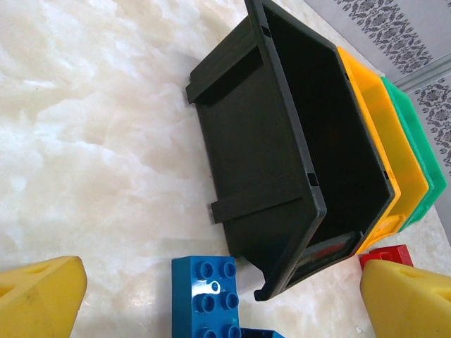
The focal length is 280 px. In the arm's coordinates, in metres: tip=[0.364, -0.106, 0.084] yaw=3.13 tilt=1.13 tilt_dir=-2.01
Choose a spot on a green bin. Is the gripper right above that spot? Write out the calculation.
Green bin: pixel (412, 141)
Spot straight below the gripper: (131, 288)
Offset right in the picture ≈ 0.261 m
Offset up in the picture ≈ 0.166 m
Picture right, in the arm's axes = (cos(yaw), sin(yaw)) = (cos(3.13), sin(3.13)) = (-1.000, 0.012)
Picture up, in the arm's axes = (-sin(yaw), cos(yaw)) = (-0.012, -1.000)
Move = offset right * picture right + offset up * picture up = 0.261 * (-1.000, 0.012) + 0.166 * (-0.012, -1.000) = (-0.263, -0.163) m
Goal = tip + move = (0.364, -0.106) + (-0.263, -0.163) = (0.101, -0.269) m
Length of the move = sqrt((-0.263)^2 + (-0.163)^2) = 0.309 m
Lined up (within 0.02 m)? 0.309 >= 0.02, so no
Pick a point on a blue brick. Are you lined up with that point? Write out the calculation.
Blue brick: pixel (208, 291)
Spot straight below the gripper: (131, 288)
Offset right in the picture ≈ 0.034 m
Offset up in the picture ≈ -0.001 m
Picture right, in the arm's axes = (cos(yaw), sin(yaw)) = (cos(3.13), sin(3.13)) = (-1.000, 0.012)
Picture up, in the arm's axes = (-sin(yaw), cos(yaw)) = (-0.012, -1.000)
Move = offset right * picture right + offset up * picture up = 0.034 * (-1.000, 0.012) + (-0.001) * (-0.012, -1.000) = (-0.034, 0.001) m
Goal = tip + move = (0.364, -0.106) + (-0.034, 0.001) = (0.330, -0.105) m
Length of the move = sqrt((-0.034)^2 + 0.001^2) = 0.034 m
Lined up (within 0.02 m)? 0.034 >= 0.02, so no
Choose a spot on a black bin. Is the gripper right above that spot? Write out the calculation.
Black bin: pixel (246, 177)
Spot straight below the gripper: (131, 288)
Offset right in the picture ≈ 0.046 m
Offset up in the picture ≈ 0.066 m
Picture right, in the arm's axes = (cos(yaw), sin(yaw)) = (cos(3.13), sin(3.13)) = (-1.000, 0.012)
Picture up, in the arm's axes = (-sin(yaw), cos(yaw)) = (-0.012, -1.000)
Move = offset right * picture right + offset up * picture up = 0.046 * (-1.000, 0.012) + 0.066 * (-0.012, -1.000) = (-0.047, -0.065) m
Goal = tip + move = (0.364, -0.106) + (-0.047, -0.065) = (0.317, -0.171) m
Length of the move = sqrt((-0.047)^2 + (-0.065)^2) = 0.080 m
Lined up (within 0.02 m)? 0.080 >= 0.02, so no
